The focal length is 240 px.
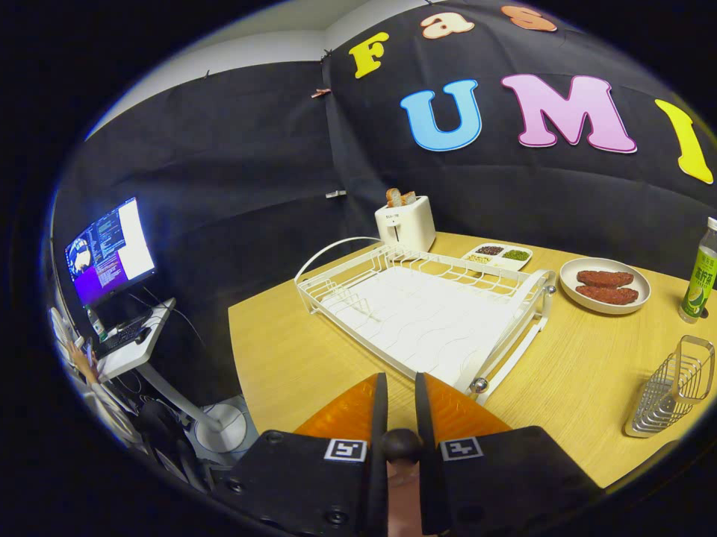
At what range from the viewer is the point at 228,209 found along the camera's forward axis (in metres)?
0.92

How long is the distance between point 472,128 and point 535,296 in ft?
2.15

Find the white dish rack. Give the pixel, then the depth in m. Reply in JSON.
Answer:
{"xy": [426, 314], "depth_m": 0.400}

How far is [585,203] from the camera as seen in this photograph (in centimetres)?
41.2

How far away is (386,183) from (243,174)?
0.64 m

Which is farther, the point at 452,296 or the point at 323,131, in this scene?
the point at 323,131

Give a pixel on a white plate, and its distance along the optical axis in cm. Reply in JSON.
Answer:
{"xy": [605, 298], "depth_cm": 24.9}

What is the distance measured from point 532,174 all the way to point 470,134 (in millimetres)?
244

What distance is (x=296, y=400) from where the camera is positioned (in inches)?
11.54

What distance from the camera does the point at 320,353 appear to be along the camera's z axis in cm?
39.2

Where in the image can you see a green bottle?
(700, 272)

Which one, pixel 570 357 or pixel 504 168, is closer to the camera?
pixel 570 357

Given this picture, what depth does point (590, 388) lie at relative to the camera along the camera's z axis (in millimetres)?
148

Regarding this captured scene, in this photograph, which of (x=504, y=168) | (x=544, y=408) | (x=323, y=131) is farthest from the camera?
(x=323, y=131)

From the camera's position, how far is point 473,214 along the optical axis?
28.89 inches

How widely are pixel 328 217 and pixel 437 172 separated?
0.57 metres

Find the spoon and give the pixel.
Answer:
(401,446)

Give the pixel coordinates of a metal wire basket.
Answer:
[674,387]

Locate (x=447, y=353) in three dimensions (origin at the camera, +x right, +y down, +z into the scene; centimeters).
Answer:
(11.8, 13.5, 29.9)

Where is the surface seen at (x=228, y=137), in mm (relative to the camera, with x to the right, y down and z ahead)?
(-617, -663, 822)

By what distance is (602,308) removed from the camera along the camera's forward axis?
23.4cm

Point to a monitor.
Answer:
(110,250)

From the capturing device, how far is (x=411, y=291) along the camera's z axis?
484 millimetres
